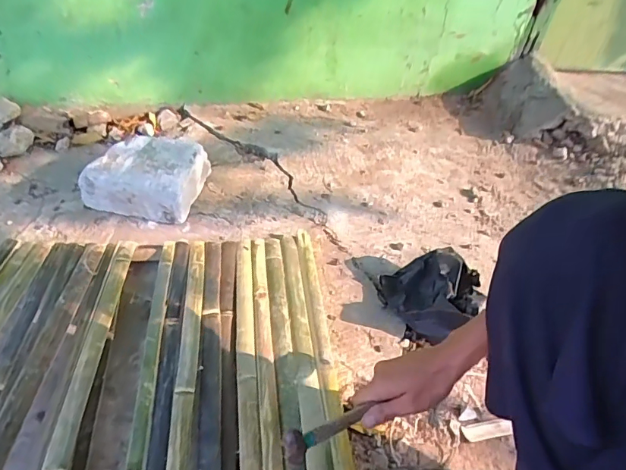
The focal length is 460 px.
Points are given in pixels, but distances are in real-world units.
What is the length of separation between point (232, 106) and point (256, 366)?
0.881 m

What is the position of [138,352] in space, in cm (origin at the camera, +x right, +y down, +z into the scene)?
(-29.1, 19.7, 76.5)

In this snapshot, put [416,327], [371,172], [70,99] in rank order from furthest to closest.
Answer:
[70,99] → [371,172] → [416,327]

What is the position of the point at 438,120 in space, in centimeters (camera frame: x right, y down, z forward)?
(36.9, -33.9, 134.9)

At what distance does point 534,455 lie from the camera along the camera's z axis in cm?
45.0

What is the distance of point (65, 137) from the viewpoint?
123.2cm

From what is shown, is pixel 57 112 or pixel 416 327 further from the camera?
pixel 57 112

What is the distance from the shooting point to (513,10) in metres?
1.269

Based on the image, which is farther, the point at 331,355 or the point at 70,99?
the point at 70,99

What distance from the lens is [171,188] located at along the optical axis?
95.0cm

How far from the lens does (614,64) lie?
1618 millimetres

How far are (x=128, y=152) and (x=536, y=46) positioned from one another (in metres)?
1.211

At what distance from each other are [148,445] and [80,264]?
384 mm

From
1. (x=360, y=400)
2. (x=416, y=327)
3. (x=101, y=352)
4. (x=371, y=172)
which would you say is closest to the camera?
(x=360, y=400)

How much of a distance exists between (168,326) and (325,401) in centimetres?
29.1

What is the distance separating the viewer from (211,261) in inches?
35.51

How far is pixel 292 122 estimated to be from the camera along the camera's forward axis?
1318 mm

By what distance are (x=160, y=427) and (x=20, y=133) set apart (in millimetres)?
930

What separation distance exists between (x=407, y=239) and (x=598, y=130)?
0.664 m

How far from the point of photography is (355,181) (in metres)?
1.167

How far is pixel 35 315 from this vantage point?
0.780 m

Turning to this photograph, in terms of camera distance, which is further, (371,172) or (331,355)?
(371,172)

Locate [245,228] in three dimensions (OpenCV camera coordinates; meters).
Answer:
(-0.150, -0.014, 1.018)
